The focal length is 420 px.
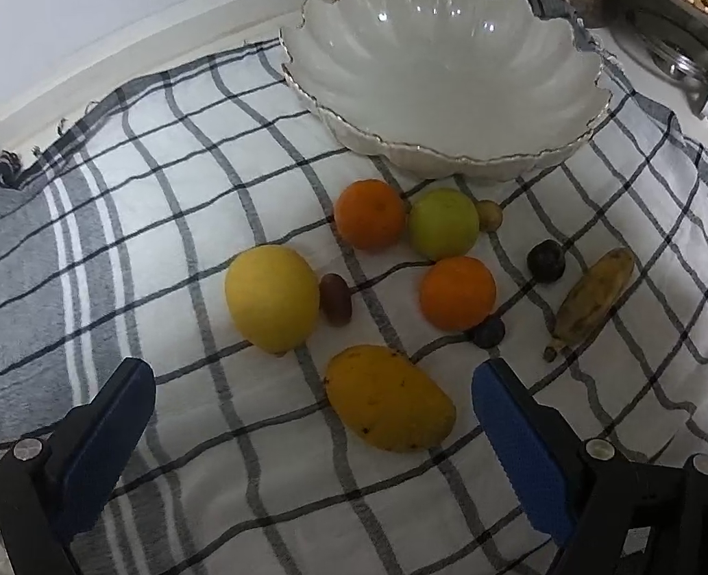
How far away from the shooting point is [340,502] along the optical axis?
219mm

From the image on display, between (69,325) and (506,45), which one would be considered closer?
(69,325)

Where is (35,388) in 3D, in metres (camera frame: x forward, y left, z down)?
(0.242, 0.233, 0.083)

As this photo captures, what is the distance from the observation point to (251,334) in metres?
0.230

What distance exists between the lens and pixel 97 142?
0.356 meters

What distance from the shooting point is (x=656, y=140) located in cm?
33.1

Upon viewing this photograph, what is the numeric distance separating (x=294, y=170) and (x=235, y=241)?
0.078 m

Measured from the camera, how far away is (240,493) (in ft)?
0.721

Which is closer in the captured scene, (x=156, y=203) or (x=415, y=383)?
(x=415, y=383)

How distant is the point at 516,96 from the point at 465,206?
181 millimetres

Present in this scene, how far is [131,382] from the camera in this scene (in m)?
0.094

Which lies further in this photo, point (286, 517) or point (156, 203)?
point (156, 203)

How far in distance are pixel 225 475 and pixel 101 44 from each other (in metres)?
0.461

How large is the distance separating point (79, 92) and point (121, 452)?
1.550ft

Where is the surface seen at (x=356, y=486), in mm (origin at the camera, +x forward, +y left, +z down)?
(223, -4, 114)

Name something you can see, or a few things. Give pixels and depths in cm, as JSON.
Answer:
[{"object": "yellow lemon", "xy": [271, 297], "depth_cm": 22.7}, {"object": "mango", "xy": [390, 395], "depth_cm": 21.4}, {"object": "checked cloth", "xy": [208, 206], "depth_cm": 31.2}, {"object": "spotted banana", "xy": [594, 295], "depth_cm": 24.5}, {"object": "white scalloped bowl", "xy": [445, 82], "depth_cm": 36.6}, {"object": "green apple", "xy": [444, 223], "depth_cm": 25.7}]

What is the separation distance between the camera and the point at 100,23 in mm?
339

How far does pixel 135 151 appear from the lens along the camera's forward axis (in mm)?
346
